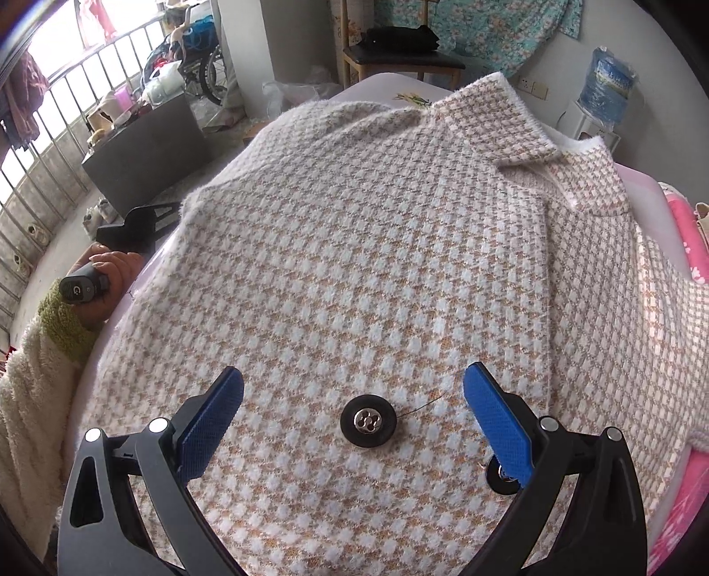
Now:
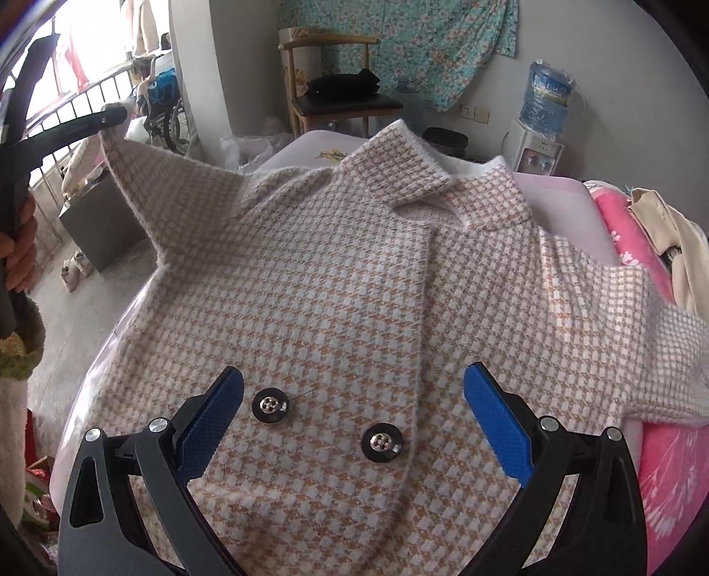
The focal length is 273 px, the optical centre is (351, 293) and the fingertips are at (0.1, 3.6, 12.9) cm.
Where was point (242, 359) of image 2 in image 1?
[319, 344]
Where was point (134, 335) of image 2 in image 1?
[151, 296]
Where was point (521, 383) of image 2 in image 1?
[623, 395]
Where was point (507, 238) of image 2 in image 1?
[611, 228]
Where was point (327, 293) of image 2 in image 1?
[439, 260]
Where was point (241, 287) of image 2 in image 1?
[311, 234]
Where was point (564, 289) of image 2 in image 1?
[659, 296]
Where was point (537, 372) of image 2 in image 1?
[635, 384]
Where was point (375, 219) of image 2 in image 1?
[481, 177]
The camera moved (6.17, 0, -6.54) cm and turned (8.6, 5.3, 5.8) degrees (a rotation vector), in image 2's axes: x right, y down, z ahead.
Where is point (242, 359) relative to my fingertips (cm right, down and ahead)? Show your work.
Same point in image 1: (319, 344)
Lens distortion: too large to triangulate
Depth by eye ≈ 20.4 cm
Right of the camera ≈ -8.8 cm
Down from the camera ≈ 5.3 cm
From the fingertips = (right, down, depth) − fingertips = (-8.8, 5.3, 20.4) − (0.1, 3.6, 12.9) = (-8.9, 1.7, 7.5) cm
Would closing now pinch that exact spot? no
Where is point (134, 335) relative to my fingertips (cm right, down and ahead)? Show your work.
Same point in image 1: (151, 296)
Lens distortion: too large to triangulate
Depth by eye ≈ 19.8 cm
Right of the camera ≈ -20.8 cm
Down from the camera ≈ 4.0 cm
From the fingertips = (right, down, depth) − fingertips = (-20.8, 4.0, 19.8) − (0.1, 3.6, 12.9) = (-20.9, 0.4, 6.9) cm
Would closing now pinch that exact spot? no
